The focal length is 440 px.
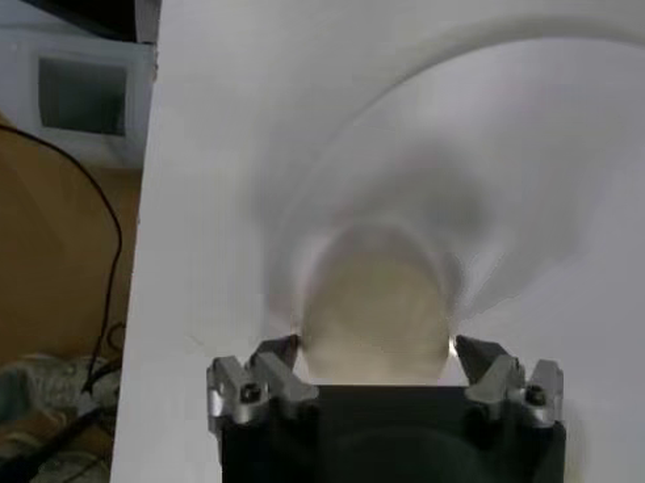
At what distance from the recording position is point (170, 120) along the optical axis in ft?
0.879

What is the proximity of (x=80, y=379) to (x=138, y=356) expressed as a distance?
3.166 feet

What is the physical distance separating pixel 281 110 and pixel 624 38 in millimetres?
196

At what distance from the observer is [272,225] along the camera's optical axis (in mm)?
260

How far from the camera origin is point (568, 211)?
23.0 centimetres

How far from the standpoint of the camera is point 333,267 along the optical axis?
242mm

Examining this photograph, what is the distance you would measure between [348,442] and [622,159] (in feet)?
0.683

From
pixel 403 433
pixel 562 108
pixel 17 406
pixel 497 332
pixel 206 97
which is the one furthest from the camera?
pixel 17 406

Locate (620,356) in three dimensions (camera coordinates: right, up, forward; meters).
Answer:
(0.167, -0.065, 0.229)

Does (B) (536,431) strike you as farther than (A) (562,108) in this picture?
No

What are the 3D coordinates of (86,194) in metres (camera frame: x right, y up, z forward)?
(-0.575, 0.113, 1.110)

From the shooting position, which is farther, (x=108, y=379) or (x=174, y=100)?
(x=108, y=379)

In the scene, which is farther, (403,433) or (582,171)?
(582,171)

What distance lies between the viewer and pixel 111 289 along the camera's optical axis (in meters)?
1.120

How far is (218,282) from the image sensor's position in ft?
0.873

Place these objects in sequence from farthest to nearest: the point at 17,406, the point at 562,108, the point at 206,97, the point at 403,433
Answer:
the point at 17,406, the point at 206,97, the point at 562,108, the point at 403,433

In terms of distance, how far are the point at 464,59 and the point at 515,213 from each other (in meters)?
0.086

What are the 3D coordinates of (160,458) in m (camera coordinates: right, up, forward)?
(-0.099, -0.134, 0.274)

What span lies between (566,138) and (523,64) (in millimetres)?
47

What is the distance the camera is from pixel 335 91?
253 millimetres

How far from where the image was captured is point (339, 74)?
0.252 m

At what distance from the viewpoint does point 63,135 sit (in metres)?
0.870

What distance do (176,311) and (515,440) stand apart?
0.671ft
